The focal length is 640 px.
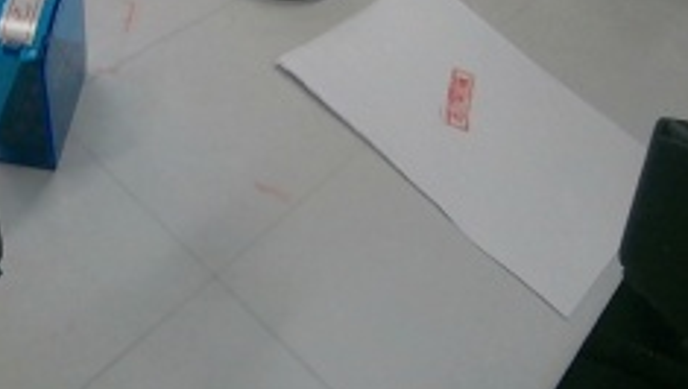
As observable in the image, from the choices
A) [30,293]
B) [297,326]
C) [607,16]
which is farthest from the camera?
[607,16]

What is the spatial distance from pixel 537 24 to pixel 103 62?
0.715 ft

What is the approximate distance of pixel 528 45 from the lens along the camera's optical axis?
1.073 ft

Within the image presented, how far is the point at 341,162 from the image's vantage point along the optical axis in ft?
0.82

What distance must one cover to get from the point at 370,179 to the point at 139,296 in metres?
0.10

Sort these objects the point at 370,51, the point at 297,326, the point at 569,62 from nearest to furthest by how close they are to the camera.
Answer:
the point at 297,326
the point at 370,51
the point at 569,62

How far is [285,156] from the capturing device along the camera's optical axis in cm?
24.4

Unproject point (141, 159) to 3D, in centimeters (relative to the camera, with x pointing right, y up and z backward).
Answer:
(-7.3, 1.3, -22.3)

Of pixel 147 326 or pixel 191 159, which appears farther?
pixel 191 159

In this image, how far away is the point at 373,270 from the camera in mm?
228

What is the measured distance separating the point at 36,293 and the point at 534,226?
187 mm

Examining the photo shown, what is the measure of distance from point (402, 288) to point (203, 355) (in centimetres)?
7.5

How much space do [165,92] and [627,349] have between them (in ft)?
0.68

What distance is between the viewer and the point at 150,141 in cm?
22.9

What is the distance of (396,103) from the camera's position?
0.908 feet

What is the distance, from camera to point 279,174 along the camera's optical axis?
23.9 centimetres

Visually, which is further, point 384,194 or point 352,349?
point 384,194

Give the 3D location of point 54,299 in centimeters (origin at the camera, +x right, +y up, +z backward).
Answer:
(-8.9, -3.3, -18.6)

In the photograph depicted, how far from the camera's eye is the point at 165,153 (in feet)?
0.75

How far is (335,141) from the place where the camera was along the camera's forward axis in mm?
255

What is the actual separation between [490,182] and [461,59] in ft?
0.23

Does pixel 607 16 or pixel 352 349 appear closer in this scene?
pixel 352 349

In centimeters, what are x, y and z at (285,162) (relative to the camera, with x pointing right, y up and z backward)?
(-2.3, 1.2, -24.2)
